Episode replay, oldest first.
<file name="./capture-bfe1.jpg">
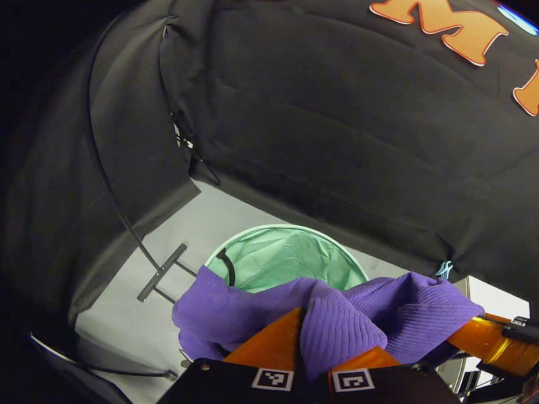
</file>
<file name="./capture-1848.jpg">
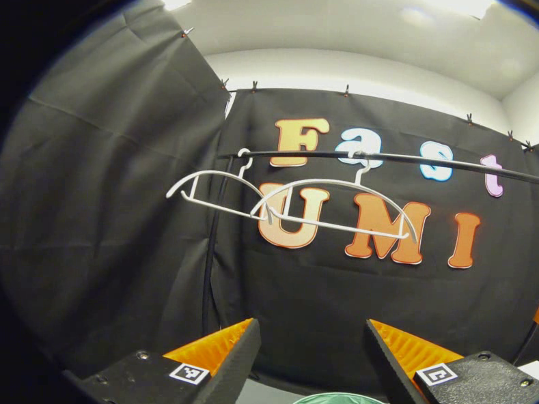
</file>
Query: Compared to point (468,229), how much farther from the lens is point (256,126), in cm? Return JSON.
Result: {"estimate_cm": 51.9}
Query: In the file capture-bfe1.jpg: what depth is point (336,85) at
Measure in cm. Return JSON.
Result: {"estimate_cm": 43.2}
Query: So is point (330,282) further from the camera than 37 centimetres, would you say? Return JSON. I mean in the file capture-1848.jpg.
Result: {"estimate": true}
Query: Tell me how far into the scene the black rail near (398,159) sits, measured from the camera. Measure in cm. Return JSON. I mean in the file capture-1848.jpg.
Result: {"estimate_cm": 37.2}
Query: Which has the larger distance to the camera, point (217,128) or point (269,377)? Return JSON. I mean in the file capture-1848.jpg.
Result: {"estimate": "point (217,128)"}
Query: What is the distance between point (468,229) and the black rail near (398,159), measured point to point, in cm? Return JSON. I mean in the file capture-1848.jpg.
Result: {"estimate_cm": 72.0}
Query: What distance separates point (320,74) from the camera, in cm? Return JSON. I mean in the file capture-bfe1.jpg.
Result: {"estimate_cm": 43.0}
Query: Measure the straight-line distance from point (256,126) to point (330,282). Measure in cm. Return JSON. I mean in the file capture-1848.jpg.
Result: {"estimate_cm": 99.7}
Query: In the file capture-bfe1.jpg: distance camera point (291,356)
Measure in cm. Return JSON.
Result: {"estimate_cm": 7.6}
